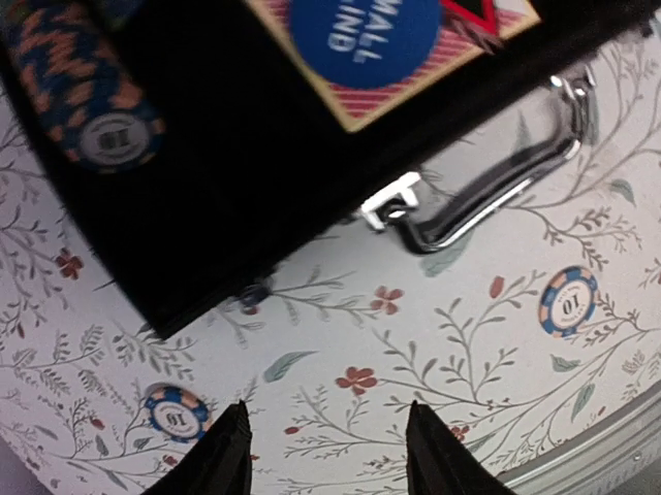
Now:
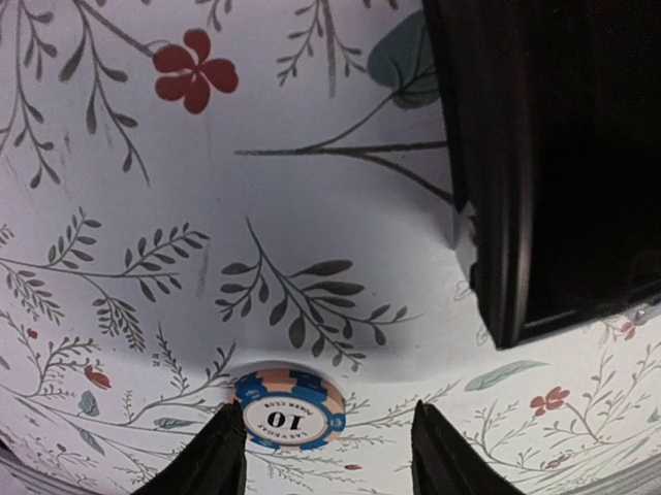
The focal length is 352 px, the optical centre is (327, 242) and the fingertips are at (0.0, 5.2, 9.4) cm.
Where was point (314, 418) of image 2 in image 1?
[187, 414]
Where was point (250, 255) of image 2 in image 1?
[117, 331]
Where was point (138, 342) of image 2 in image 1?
[103, 391]
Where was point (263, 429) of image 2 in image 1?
[171, 428]
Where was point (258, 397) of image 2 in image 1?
[154, 405]
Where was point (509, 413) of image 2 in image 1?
[325, 395]
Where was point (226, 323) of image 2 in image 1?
[127, 367]
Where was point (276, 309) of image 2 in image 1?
[139, 354]
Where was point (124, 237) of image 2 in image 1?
[76, 337]
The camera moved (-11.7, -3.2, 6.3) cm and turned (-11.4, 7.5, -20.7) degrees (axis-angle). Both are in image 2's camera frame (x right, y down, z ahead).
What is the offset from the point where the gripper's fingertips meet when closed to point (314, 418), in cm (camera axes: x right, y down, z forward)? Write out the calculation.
In image 1: (187, 414)
Lens distortion: too large to triangulate
Estimated depth ≈ 10.4 cm
Right of the camera ≈ -0.4 cm
Down from the camera ≈ 5.7 cm
From the fingertips = (right, down, depth) - fingertips = (-0.4, 5.7, 10.4) - (0.0, 5.2, 9.4) = (-0.4, 0.5, 1.0) cm
If I closed now, would that point be between the fingertips? maybe
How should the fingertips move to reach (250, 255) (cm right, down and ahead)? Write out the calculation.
In image 1: (117, 331)
Lens distortion: too large to triangulate
Estimated depth ≈ 8.4 cm
Right of the camera = (x - centre x) × depth / focal length = (250 - 327) × 8.4 / 352 = -1.8 cm
Down from the camera = (y - centre y) × depth / focal length = (255 - 242) × 8.4 / 352 = 0.3 cm
From the fingertips = (right, down, depth) - fingertips = (-1.8, 0.3, 8.4) - (0.0, 5.2, 9.4) = (-1.8, -4.9, -1.0) cm
If I closed now, would that point be between the fingertips? no
